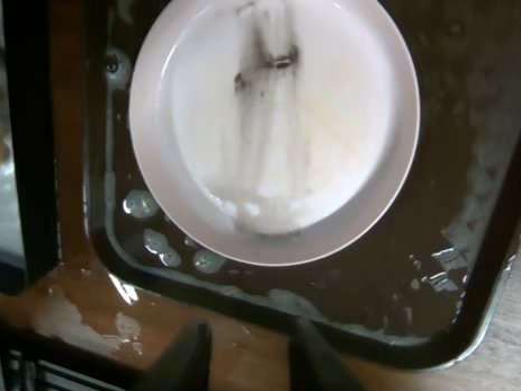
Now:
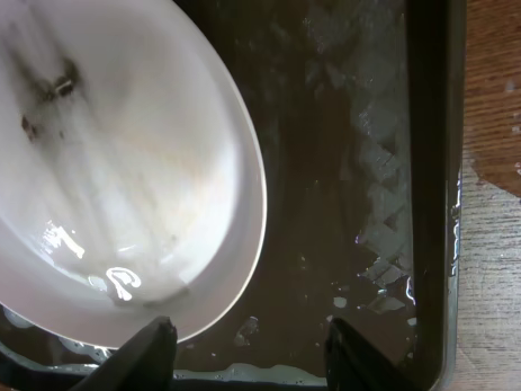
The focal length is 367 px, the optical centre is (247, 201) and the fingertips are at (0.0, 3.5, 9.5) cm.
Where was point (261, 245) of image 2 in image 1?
[380, 217]
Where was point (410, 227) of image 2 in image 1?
[483, 232]
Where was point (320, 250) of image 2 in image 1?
[413, 231]
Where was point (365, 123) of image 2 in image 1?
[480, 151]
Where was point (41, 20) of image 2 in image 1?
[288, 15]
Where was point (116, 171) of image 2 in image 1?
[290, 132]
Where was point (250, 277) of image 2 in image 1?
[355, 239]
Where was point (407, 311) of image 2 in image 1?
[458, 294]
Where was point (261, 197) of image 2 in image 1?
[398, 183]
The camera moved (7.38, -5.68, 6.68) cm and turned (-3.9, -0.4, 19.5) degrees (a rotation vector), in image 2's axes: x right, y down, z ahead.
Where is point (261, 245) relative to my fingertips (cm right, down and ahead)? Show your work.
Same point in image 1: (380, 217)
Lens distortion: small
With the camera's turn undone = (380, 217) rotated by (3.9, 0.4, -19.5) degrees = (377, 146)
Parallax in x = 377 - 261 = 116 px
Pixels from centre = 377 - 247 = 130 px
Depth = (focal length * move right - pixels from centre * move ahead) / parallax = (367 * 7.38 - 130 * 6.68) / 116 = (2708.46 - 868.4) / 116 = 1840.06 / 116 = 15.9 cm
Right of the camera = (x - centre x) * depth / focal length = (261 - 247) * 15.9 / 367 = 0.6 cm
Down from the camera = (y - centre y) * depth / focal length = (245 - 201) * 15.9 / 367 = 1.9 cm
Offset = (right, down, depth) - fingertips = (0.6, 1.9, 15.9) - (0.0, 3.5, 9.5) = (0.6, -1.6, 6.4) cm
Between the fingers? no
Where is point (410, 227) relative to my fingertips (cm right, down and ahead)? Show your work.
Same point in image 1: (483, 232)
Lens distortion: small
With the camera's turn undone = (483, 232) rotated by (3.9, 0.4, -19.5) degrees = (480, 126)
Parallax in y = 126 - 227 = -101 px
Pixels from centre = 126 - 201 = -75 px
Depth = (focal length * move down - pixels from centre * move ahead) / parallax = (367 * (-5.68) - (-75) * 6.68) / (-101) = (-2084.56 - (-501)) / (-101) = -1583.56 / (-101) = 15.7 cm
Right of the camera = (x - centre x) * depth / focal length = (410 - 247) * 15.7 / 367 = 7.0 cm
Down from the camera = (y - centre y) * depth / focal length = (227 - 201) * 15.7 / 367 = 1.1 cm
Offset = (right, down, depth) - fingertips = (7.0, 1.1, 15.7) - (0.0, 3.5, 9.5) = (7.0, -2.4, 6.2) cm
Between the fingers? no
